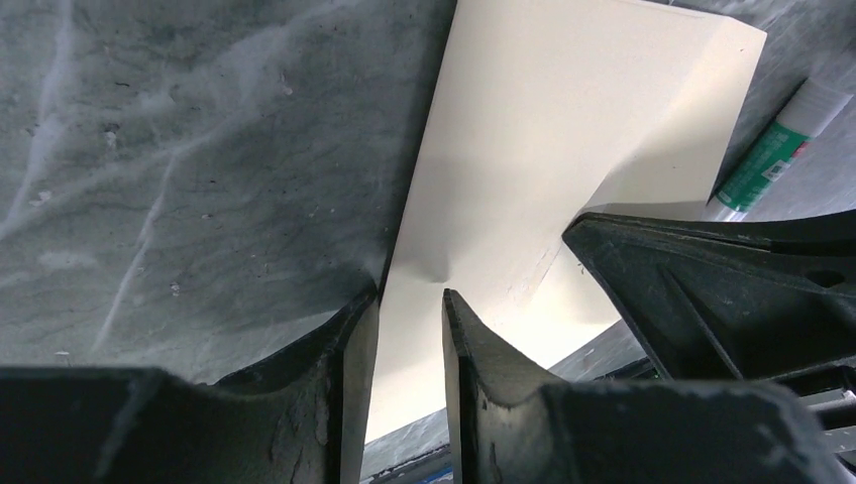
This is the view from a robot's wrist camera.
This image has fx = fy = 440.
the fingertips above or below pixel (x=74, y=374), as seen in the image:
above
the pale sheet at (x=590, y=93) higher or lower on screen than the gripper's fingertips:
higher
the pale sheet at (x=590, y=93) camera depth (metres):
0.13
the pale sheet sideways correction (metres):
right: 0.06
